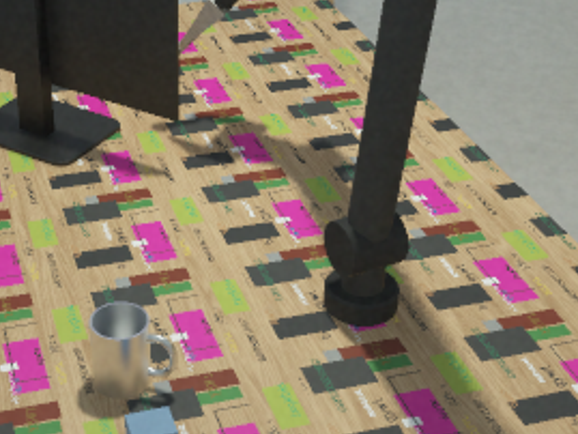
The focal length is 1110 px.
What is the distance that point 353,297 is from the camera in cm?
143.7

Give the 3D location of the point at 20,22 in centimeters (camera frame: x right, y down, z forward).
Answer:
(-42.0, -30.5, 170.3)

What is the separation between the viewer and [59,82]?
1762 mm

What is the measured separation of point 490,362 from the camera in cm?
140.1

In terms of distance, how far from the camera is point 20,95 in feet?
5.844

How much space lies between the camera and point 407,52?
1.219 metres

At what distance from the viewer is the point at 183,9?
2.288 metres

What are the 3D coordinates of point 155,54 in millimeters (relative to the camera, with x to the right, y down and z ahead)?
(-197, -241, 1637)

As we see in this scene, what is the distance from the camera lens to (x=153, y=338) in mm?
1284

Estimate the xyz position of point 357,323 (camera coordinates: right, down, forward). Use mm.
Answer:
(85, 134, 1437)

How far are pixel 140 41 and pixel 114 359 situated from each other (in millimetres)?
561

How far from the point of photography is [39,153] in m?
1.754

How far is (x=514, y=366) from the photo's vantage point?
4.584ft
